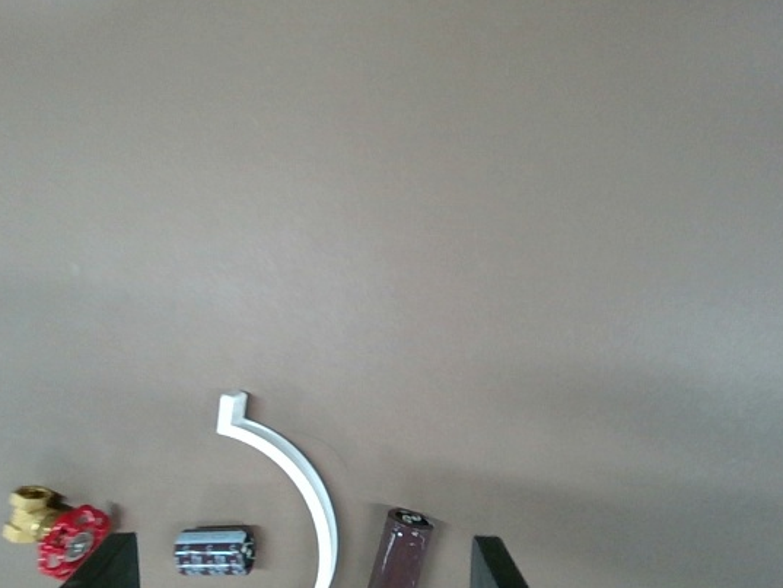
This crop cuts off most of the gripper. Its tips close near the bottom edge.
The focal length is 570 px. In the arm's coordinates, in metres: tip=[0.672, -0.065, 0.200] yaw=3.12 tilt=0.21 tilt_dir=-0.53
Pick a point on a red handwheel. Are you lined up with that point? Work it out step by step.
Red handwheel: pixel (56, 528)
Spot straight below the gripper: (383, 451)
Gap right in the picture ≈ -0.210 m
Gap up in the picture ≈ -0.046 m
Picture right, in the arm's axes = (cos(yaw), sin(yaw)) = (cos(3.12), sin(3.12)) = (-1.000, 0.022)
Picture up, in the arm's axes = (-sin(yaw), cos(yaw)) = (-0.022, -1.000)
Move = gap right · picture right + gap up · picture up = -0.210 · (-1.000, 0.022) + (-0.046) · (-0.022, -1.000) = (0.211, 0.041) m
Goal = tip + move = (0.672, -0.065) + (0.211, 0.041) = (0.883, -0.024) m
Distance to move = √(0.211² + 0.041²) = 0.215 m
Lined up (within 0.02 m)? 0.215 ≥ 0.02, so no
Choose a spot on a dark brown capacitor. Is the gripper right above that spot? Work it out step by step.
Dark brown capacitor: pixel (395, 563)
Spot straight below the gripper: (383, 451)
Gap right in the picture ≈ 0.008 m
Gap up in the picture ≈ -0.065 m
Picture right, in the arm's axes = (cos(yaw), sin(yaw)) = (cos(3.12), sin(3.12)) = (-1.000, 0.022)
Picture up, in the arm's axes = (-sin(yaw), cos(yaw)) = (-0.022, -1.000)
Move = gap right · picture right + gap up · picture up = 0.008 · (-1.000, 0.022) + (-0.065) · (-0.022, -1.000) = (-0.007, 0.065) m
Goal = tip + move = (0.672, -0.065) + (-0.007, 0.065) = (0.665, 0.000) m
Distance to move = √((-0.007)² + 0.065²) = 0.065 m
Lined up (within 0.02 m)? 0.065 ≥ 0.02, so no
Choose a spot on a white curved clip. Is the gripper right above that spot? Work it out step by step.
White curved clip: pixel (306, 499)
Spot straight below the gripper: (383, 451)
Gap right in the picture ≈ -0.045 m
Gap up in the picture ≈ -0.026 m
Picture right, in the arm's axes = (cos(yaw), sin(yaw)) = (cos(3.12), sin(3.12)) = (-1.000, 0.022)
Picture up, in the arm's axes = (-sin(yaw), cos(yaw)) = (-0.022, -1.000)
Move = gap right · picture right + gap up · picture up = -0.045 · (-1.000, 0.022) + (-0.026) · (-0.022, -1.000) = (0.046, 0.025) m
Goal = tip + move = (0.672, -0.065) + (0.046, 0.025) = (0.718, -0.040) m
Distance to move = √(0.046² + 0.025²) = 0.052 m
Lined up (within 0.02 m)? 0.052 ≥ 0.02, so no
